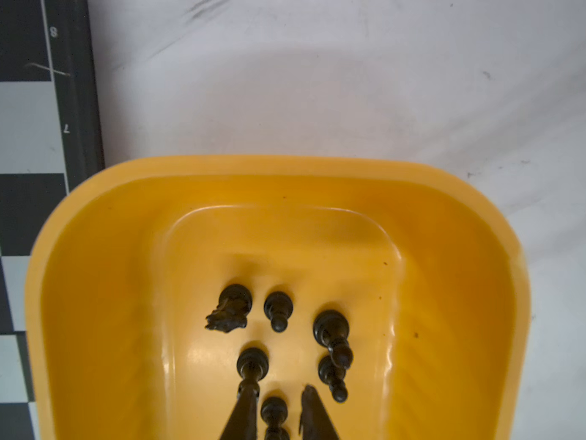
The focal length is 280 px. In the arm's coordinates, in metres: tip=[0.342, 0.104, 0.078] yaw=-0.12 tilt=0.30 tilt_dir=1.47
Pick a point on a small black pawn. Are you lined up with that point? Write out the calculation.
Small black pawn: at (277, 302)
Going straight down, the gripper lands at: (274, 335)
Offset right in the picture ~ 0.002 m
Offset up in the picture ~ 0.010 m
Picture right, in the arm's axes = (cos(yaw), sin(yaw)) = (cos(-0.12), sin(-0.12)) = (0.993, -0.120)
Picture up, in the arm's axes = (-sin(yaw), cos(yaw)) = (0.120, 0.993)
Move = offset right * picture right + offset up * picture up = 0.002 * (0.993, -0.120) + 0.010 * (0.120, 0.993) = (0.003, 0.010) m
Target = tip + move = (0.342, 0.104) + (0.003, 0.010) = (0.345, 0.114) m
Distance to move = sqrt(0.003**2 + 0.010**2) = 0.010 m
Lined up (within 0.02 m)? 0.010 < 0.02, so yes
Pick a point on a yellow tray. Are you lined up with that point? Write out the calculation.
Yellow tray: at (381, 240)
Going straight down, the gripper lands at: (274, 335)
Offset right in the picture ~ 0.058 m
Offset up in the picture ~ 0.040 m
Picture right, in the arm's axes = (cos(yaw), sin(yaw)) = (cos(-0.12), sin(-0.12)) = (0.993, -0.120)
Picture up, in the arm's axes = (-sin(yaw), cos(yaw)) = (0.120, 0.993)
Move = offset right * picture right + offset up * picture up = 0.058 * (0.993, -0.120) + 0.040 * (0.120, 0.993) = (0.062, 0.033) m
Target = tip + move = (0.342, 0.104) + (0.062, 0.033) = (0.404, 0.137) m
Distance to move = sqrt(0.062**2 + 0.033**2) = 0.070 m
Lined up (within 0.02 m)? 0.070 >= 0.02, so no
